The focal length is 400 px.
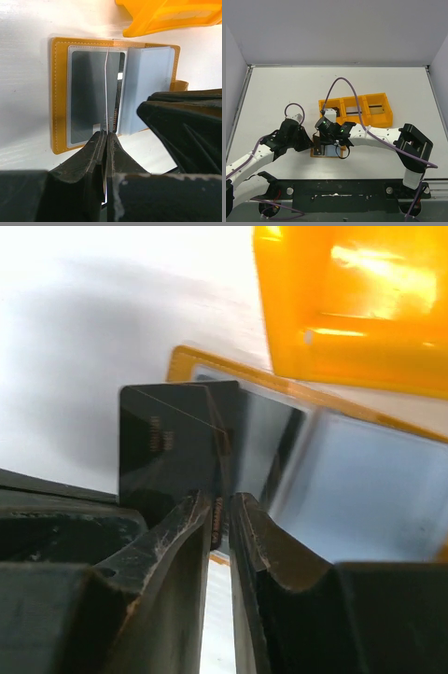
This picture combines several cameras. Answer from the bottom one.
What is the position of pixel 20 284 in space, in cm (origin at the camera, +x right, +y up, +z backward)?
(-11.2, 9.1, -22.0)

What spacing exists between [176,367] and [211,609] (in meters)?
0.140

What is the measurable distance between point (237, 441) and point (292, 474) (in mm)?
31

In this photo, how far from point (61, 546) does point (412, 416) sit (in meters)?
0.151

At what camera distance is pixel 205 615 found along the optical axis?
23.9 cm

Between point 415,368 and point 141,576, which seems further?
point 415,368

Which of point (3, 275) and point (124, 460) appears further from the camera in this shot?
point (3, 275)

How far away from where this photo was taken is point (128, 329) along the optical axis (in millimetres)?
206

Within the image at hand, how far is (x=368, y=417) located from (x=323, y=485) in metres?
0.037

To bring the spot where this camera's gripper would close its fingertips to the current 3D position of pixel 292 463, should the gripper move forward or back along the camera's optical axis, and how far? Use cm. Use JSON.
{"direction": "forward", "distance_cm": 4.2}

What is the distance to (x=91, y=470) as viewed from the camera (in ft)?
0.776

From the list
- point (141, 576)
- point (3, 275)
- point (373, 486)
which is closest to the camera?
point (141, 576)

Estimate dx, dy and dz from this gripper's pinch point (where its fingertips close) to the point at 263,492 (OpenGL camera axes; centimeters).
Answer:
(2.2, -0.3, -5.0)

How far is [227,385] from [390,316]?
75 mm

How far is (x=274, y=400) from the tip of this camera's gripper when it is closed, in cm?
6.2

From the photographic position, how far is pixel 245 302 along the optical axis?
7.25 inches

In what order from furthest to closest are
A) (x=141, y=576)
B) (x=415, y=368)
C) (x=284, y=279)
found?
(x=415, y=368) → (x=284, y=279) → (x=141, y=576)

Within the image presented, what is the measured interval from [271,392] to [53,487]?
0.103m

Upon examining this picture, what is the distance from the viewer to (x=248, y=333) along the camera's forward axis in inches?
7.38

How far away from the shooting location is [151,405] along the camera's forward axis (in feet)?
0.496

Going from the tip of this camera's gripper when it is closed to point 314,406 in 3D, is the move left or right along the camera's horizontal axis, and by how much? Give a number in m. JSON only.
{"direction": "right", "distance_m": 0.043}

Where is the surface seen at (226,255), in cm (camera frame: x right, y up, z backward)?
(0.1, 8.8, -18.1)

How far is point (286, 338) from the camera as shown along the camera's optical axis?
13.5 cm

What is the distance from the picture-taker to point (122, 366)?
0.698ft

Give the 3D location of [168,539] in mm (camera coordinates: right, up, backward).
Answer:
(-13, -21, -95)

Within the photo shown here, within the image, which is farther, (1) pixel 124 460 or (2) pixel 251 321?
(2) pixel 251 321

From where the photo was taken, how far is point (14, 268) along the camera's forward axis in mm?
218
